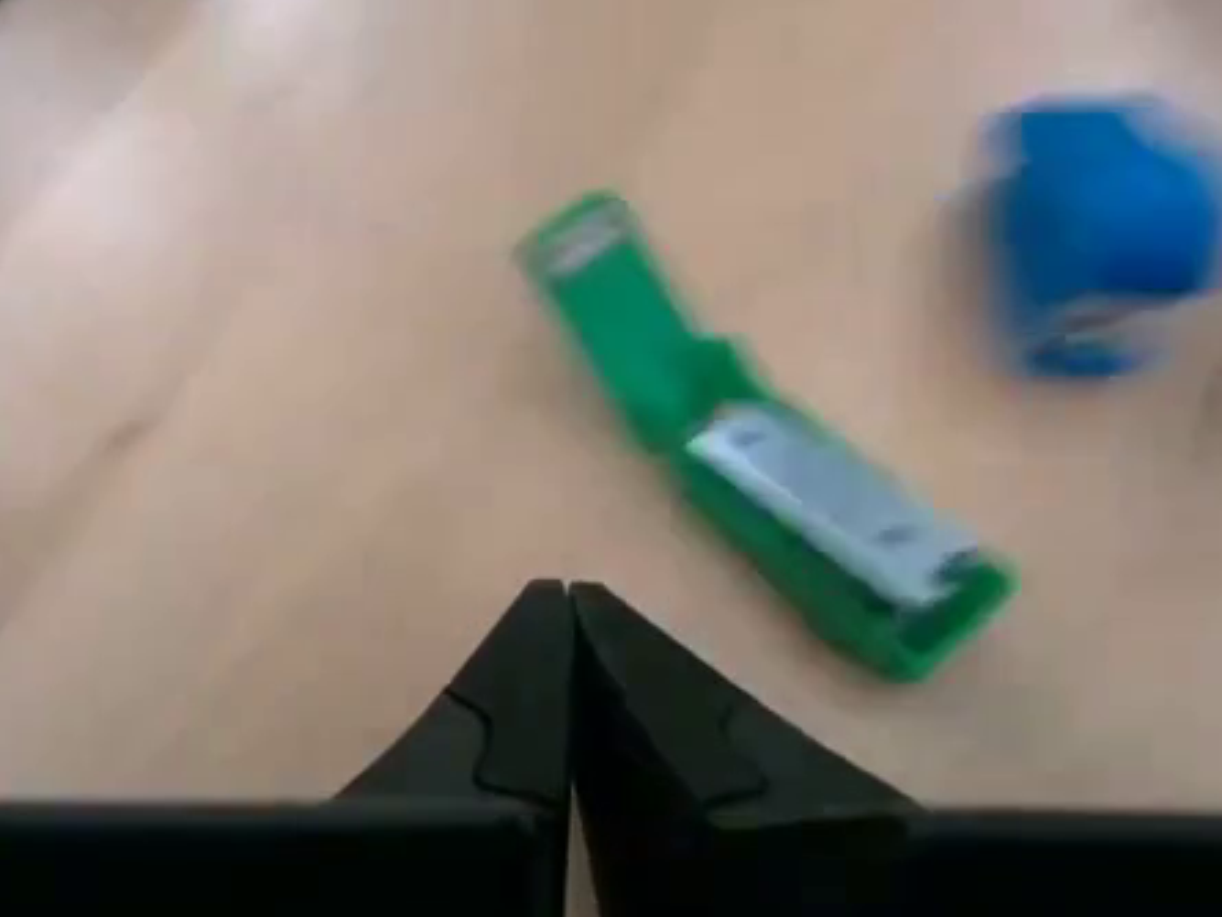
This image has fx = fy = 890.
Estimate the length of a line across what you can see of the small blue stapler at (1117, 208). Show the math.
Physical size ≈ 3.9 cm
Opposite edges: (1117, 97), (1117, 374)
Apparent size = 374 − 97 = 277 px
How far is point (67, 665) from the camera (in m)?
0.117
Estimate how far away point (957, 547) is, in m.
0.104
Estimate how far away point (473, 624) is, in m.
0.114
